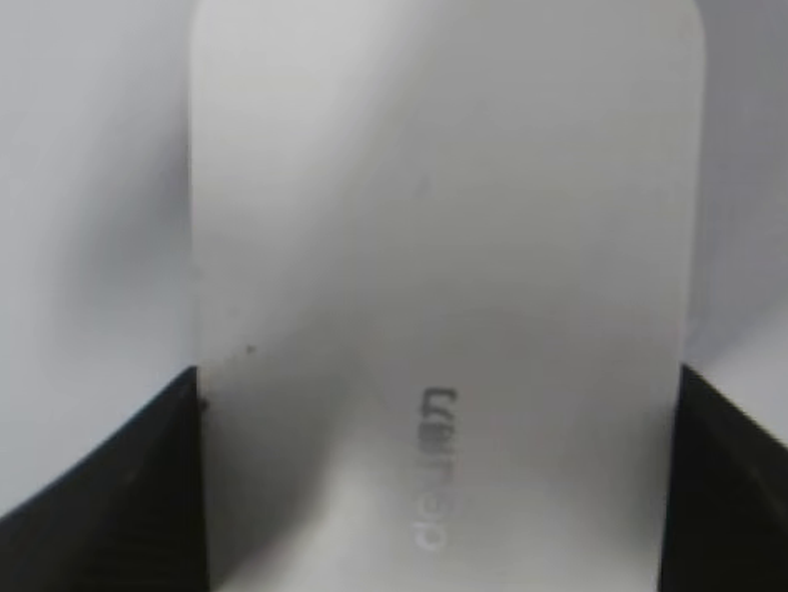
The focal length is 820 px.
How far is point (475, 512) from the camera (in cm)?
11.3
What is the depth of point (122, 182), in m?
0.131
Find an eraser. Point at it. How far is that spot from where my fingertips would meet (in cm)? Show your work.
Where the fingertips would meet: at (432, 419), depth ≈ 12.1 cm
Eraser: at (440, 297), depth ≈ 10.8 cm
Ahead = object depth - fingertip depth = 10.8 - 12.1 = -1.3 cm
Right of the fingertips ≈ 0.1 cm
Down from the fingertips ≈ -1.9 cm
Straight-line distance = √(ahead² + right² + down²) = √((-1.3)² + 0.1² + (-1.9)²) = 2.3 cm
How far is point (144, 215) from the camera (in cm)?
13.2
